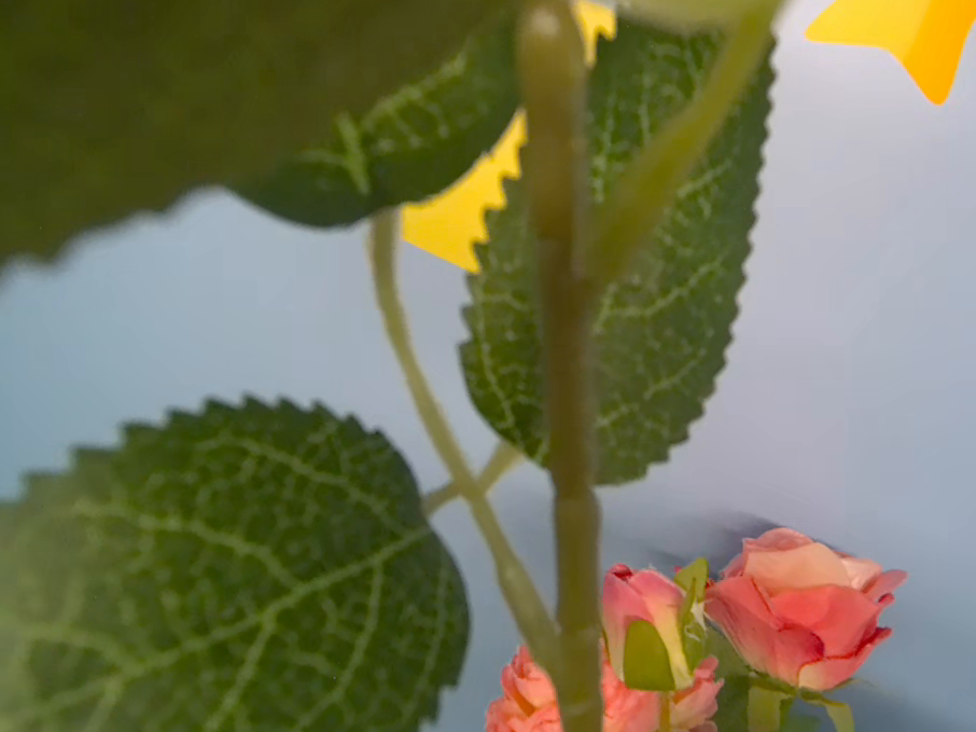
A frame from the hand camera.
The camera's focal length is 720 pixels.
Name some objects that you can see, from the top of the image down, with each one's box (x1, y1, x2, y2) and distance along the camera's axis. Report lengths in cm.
pink artificial flower: [706, 528, 907, 691]; 24.9 cm
pink artificial flower: [601, 565, 689, 686]; 18.6 cm

